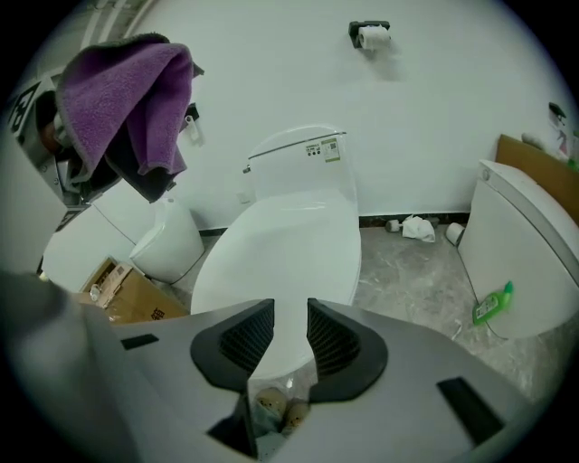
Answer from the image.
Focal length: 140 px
Measure the spot at (x=197, y=199) to the spot at (x=379, y=228), straight line. Report lengths in cm. Leave out the unit.
Answer:
151.5
Tell me the distance from the viewpoint to the spot at (x=197, y=199). Report lengths in cm. Leave out the unit.
Answer:
111.7
depth of the spot at (x=260, y=113)
Report lengths in cm. Leave out the unit.
Answer:
58.0
What is the depth value of the spot at (x=379, y=228) in cm? Leave out the unit.
Answer:
81.3
